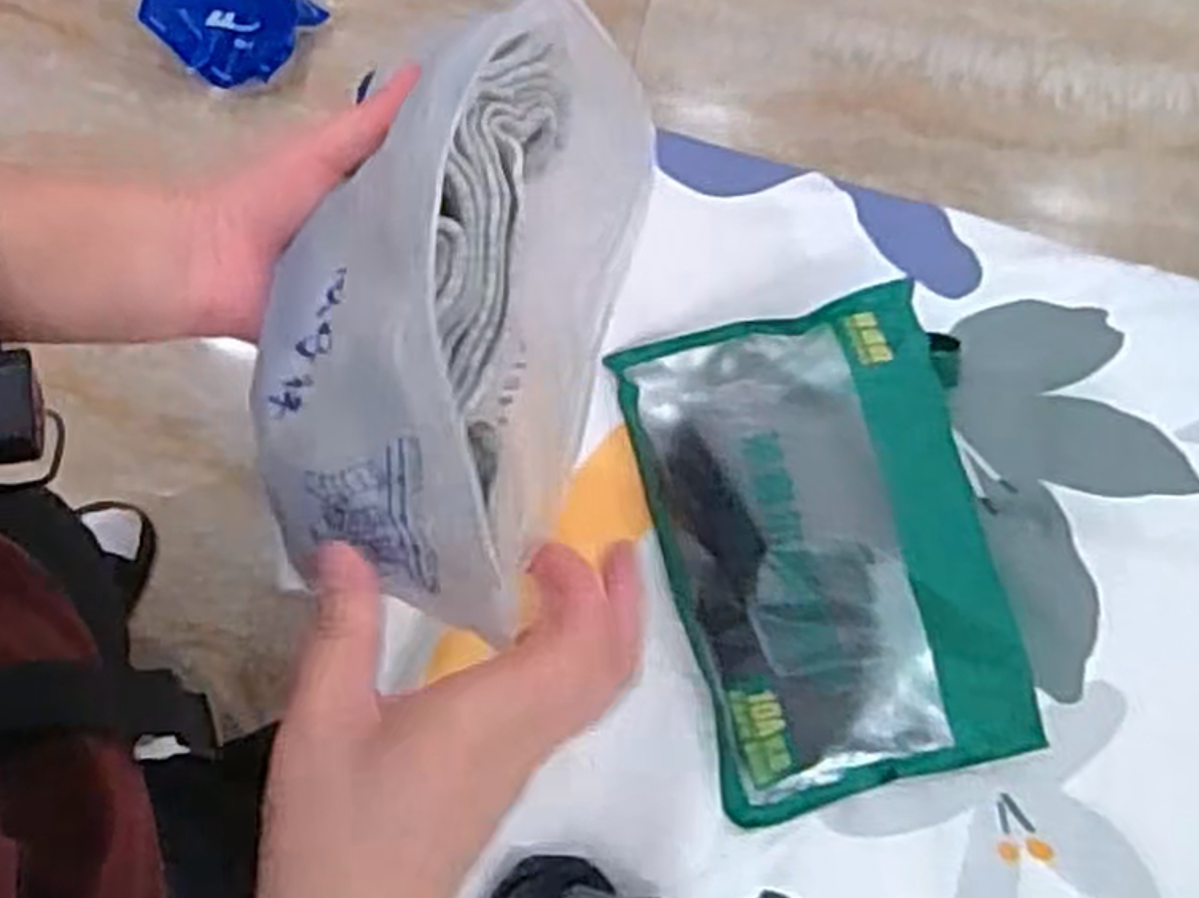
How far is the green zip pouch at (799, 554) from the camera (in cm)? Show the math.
Endpoints: (763, 319), (886, 785)
True size ≈ 28.1 cm
Size in pixels = √((886 − 763)² + (785 − 319)²) = 482 px
Focal length ≈ 1150 px
Depth = focal length × true size / size in pixels = 1150 × 28.1 / 482 = 67.0 cm
